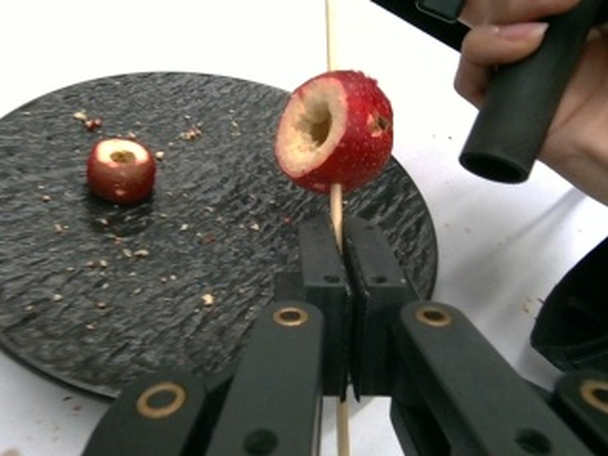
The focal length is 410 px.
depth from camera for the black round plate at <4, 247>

14.2 centimeters

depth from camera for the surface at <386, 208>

21.3 centimeters

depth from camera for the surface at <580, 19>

13.4 centimeters

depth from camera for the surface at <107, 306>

14.1 centimeters

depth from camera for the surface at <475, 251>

23.4 centimeters

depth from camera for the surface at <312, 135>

9.3 centimeters

